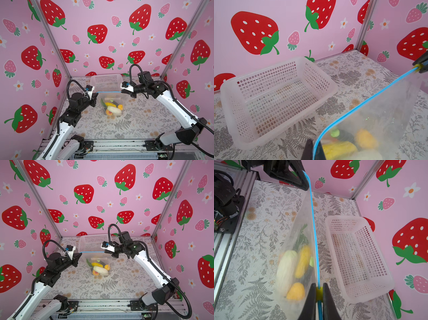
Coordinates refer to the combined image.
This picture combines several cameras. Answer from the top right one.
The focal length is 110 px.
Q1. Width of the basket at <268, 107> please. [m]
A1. 0.357 m.

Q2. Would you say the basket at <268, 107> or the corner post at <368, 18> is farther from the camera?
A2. The corner post.

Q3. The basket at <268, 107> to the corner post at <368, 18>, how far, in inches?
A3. 32.3 in.

